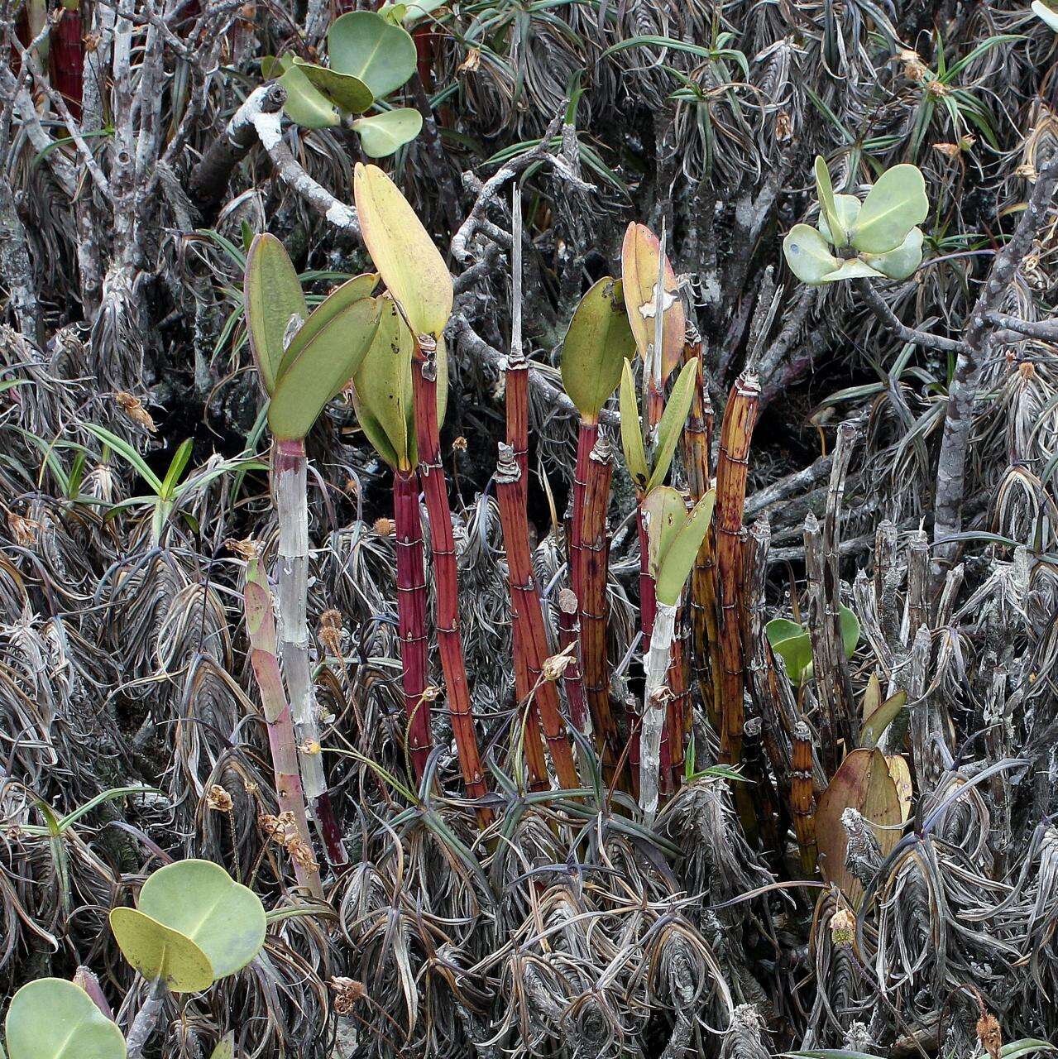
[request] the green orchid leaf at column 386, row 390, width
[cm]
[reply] ~4.1 cm.
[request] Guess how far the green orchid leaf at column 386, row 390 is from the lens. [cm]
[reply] ~119.0 cm.
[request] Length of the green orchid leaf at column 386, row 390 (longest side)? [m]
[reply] ~0.120 m.
